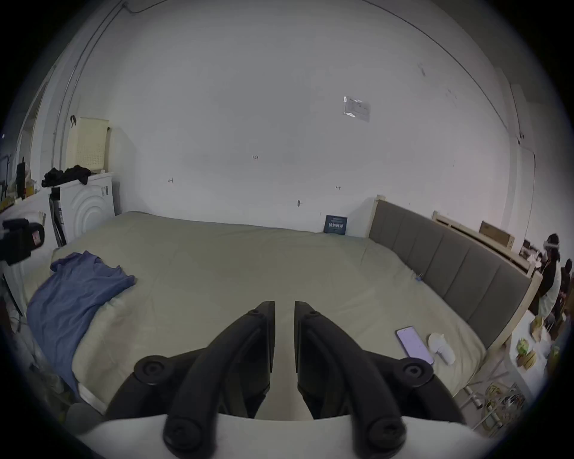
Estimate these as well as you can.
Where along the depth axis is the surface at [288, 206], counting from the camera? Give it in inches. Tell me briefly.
About 47.1 in from the camera.
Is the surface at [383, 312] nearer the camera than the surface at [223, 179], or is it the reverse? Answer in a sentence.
It's the surface at [383, 312].
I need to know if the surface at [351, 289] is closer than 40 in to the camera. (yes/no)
Yes.
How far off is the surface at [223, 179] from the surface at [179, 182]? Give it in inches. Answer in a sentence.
It comes to 14.1 in.
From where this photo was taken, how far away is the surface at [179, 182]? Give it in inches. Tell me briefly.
41.8 in, roughly.
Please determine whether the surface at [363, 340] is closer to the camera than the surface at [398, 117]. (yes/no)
Yes.
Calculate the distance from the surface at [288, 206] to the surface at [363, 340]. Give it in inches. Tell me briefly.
Close to 38.0 in.
